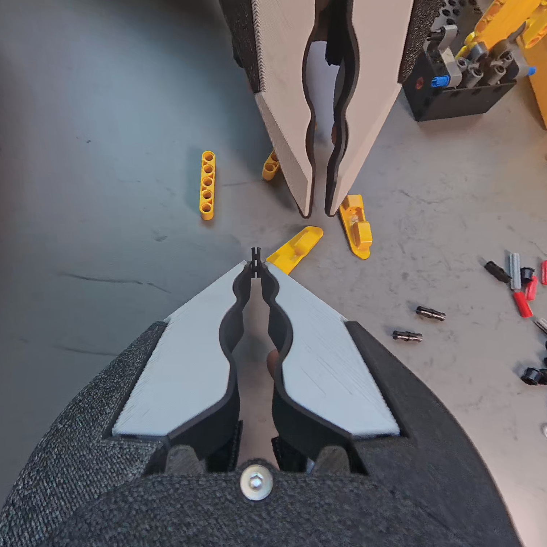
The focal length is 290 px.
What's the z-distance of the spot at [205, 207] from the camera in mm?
~167 millimetres
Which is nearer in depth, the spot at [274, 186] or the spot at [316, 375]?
the spot at [316, 375]
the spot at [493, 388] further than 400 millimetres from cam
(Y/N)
N
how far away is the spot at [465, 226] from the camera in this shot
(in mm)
~199 millimetres
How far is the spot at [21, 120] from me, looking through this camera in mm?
~166 millimetres
